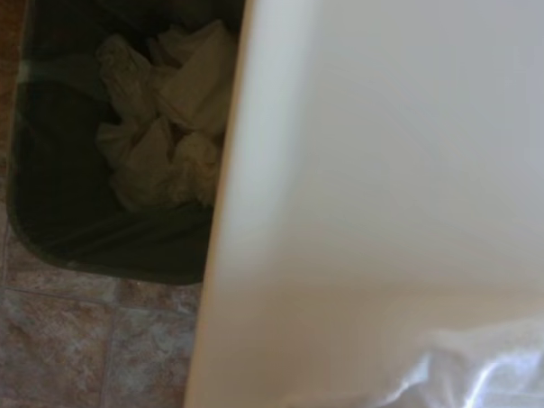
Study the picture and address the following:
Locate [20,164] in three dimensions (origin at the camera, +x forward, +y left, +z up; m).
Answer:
(0.596, 0.275, 0.043)

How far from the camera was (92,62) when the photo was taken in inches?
28.18

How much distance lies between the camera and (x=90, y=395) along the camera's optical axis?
1.01 meters

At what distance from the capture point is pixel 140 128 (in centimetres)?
79.5

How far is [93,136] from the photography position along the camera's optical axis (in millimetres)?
755

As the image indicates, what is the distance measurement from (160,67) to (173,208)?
0.21m

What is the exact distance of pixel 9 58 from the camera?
967 millimetres

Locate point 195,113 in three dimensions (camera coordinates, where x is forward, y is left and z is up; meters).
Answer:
(0.772, 0.109, 0.129)

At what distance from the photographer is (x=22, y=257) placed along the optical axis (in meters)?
0.99

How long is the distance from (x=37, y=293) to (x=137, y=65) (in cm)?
49.4

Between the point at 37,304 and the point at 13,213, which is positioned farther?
the point at 37,304

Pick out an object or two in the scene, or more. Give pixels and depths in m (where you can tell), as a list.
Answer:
- tissue (455, 376)
- green trash bin (113, 142): 0.785 m

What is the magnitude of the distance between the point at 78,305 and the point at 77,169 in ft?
1.23

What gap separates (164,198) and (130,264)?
244mm

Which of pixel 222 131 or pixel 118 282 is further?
pixel 118 282

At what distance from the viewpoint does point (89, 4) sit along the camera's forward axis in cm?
66.3

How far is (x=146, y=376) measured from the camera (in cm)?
100.8

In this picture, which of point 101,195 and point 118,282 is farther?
point 118,282
